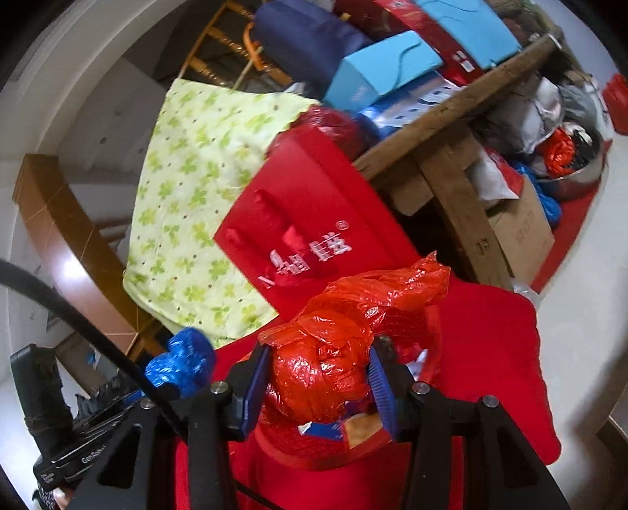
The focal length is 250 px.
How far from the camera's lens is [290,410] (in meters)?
0.09

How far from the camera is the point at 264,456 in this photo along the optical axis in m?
0.32

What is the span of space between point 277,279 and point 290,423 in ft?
1.21

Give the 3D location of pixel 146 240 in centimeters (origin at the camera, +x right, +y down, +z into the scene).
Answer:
(-97.4, -10.6, 118.2)

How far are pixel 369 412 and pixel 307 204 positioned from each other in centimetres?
26.9

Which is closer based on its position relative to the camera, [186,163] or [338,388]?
[338,388]

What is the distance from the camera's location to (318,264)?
1.290 ft

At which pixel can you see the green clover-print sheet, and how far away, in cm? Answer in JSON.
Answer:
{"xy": [192, 186], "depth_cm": 113.5}

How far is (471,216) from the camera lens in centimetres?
45.8

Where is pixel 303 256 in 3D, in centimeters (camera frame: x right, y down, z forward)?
(-1.7, 0.3, 39.8)

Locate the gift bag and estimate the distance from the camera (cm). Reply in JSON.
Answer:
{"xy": [312, 217], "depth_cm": 33.6}

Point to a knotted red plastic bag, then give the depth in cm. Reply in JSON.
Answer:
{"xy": [328, 365], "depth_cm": 9.6}

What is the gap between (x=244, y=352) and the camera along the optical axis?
862 mm

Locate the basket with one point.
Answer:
[312,452]

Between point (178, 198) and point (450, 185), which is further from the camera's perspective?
point (178, 198)

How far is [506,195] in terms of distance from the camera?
0.50 metres

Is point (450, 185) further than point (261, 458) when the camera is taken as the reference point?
Yes

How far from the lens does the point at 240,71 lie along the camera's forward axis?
3.748ft

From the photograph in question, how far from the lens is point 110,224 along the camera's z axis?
9.537ft

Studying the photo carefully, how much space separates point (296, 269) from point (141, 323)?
4.087 feet

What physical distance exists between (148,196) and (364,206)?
4.403 feet
